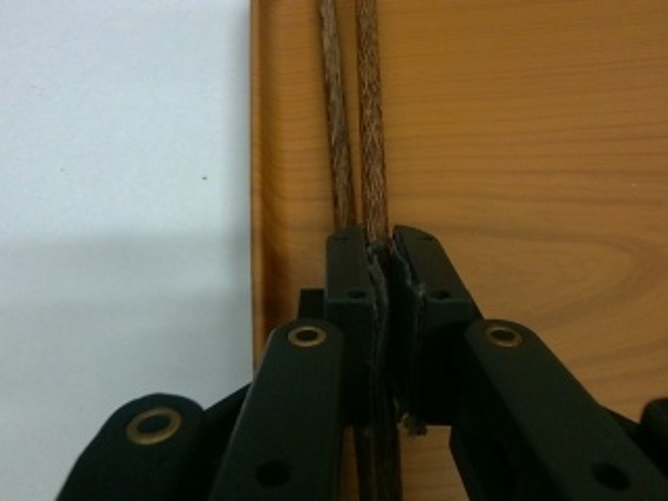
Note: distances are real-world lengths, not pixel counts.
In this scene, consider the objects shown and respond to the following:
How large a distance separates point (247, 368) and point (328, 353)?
0.058 meters

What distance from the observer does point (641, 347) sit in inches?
4.81

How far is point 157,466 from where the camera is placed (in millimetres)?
52

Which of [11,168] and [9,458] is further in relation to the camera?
[11,168]

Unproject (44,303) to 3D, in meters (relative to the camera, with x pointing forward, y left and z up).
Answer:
(0.124, 0.080, -0.015)

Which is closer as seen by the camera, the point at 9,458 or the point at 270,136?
the point at 9,458

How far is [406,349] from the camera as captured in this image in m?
0.082

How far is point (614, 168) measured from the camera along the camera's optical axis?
14.8 centimetres

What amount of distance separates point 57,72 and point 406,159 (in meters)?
0.128

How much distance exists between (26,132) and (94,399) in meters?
0.094

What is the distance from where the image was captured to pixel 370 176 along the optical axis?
0.405ft

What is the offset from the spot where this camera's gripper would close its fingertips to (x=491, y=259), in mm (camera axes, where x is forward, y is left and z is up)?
(18, -36, 5)

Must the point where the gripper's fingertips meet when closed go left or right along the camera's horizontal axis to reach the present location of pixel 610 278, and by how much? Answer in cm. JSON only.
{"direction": "right", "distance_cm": 7.0}

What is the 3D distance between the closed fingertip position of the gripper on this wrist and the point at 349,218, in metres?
0.022

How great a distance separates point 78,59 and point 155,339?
0.113m

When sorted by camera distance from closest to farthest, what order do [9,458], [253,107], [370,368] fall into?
1. [370,368]
2. [9,458]
3. [253,107]

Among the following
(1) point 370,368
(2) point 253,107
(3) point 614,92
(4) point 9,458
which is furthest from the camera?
(3) point 614,92

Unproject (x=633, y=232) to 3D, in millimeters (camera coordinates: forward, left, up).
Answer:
(138, -92, 5)

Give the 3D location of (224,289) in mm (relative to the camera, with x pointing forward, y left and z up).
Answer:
(128, 31, -11)

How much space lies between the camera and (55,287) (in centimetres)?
12.7

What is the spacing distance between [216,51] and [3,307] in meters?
0.111

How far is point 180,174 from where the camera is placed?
0.474ft

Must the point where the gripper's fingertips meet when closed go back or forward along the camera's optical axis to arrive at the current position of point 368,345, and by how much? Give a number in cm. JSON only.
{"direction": "back", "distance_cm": 3.5}

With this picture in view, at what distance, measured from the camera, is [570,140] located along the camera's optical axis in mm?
152

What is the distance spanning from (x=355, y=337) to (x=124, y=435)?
3.8 cm

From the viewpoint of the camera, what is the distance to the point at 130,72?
0.163 m
